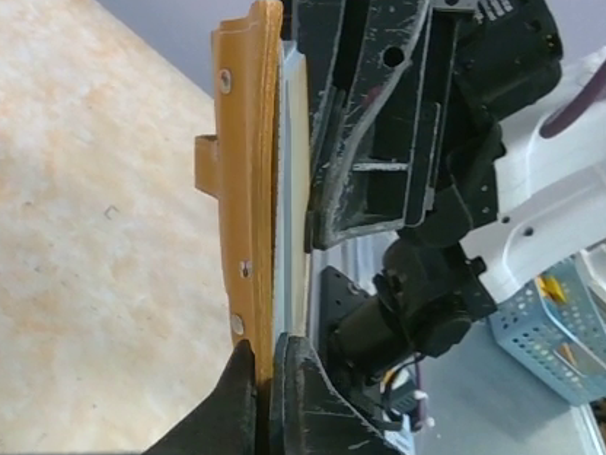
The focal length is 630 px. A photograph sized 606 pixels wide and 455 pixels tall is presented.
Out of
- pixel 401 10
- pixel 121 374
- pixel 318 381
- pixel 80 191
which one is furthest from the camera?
pixel 80 191

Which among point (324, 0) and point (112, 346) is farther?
point (112, 346)

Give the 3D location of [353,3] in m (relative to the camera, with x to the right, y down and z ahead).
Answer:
(0.018, -0.084, 0.244)

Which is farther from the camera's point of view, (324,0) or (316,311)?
(316,311)

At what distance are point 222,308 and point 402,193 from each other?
26.6cm

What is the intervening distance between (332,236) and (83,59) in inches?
17.58

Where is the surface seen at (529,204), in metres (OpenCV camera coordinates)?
(0.159, -0.015, 0.451)

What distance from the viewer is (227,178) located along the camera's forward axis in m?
0.128

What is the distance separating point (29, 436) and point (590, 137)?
35.4 centimetres

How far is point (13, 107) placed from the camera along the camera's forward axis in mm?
454

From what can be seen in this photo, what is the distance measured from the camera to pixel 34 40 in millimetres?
523

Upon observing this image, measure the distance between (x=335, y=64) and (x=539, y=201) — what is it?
0.886 ft

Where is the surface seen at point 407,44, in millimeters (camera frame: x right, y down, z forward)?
(37, -65, 232)

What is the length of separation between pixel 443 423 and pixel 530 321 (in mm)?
270

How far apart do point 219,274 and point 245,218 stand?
391mm

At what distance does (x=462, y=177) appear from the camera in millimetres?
365

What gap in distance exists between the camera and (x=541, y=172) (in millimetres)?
389

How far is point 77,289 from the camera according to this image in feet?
1.288

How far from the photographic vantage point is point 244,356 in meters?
0.124

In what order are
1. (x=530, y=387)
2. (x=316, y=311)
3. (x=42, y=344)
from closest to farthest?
(x=42, y=344)
(x=316, y=311)
(x=530, y=387)

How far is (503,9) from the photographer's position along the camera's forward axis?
314 millimetres

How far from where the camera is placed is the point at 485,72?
12.80 inches

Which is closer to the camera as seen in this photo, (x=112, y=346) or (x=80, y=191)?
(x=112, y=346)
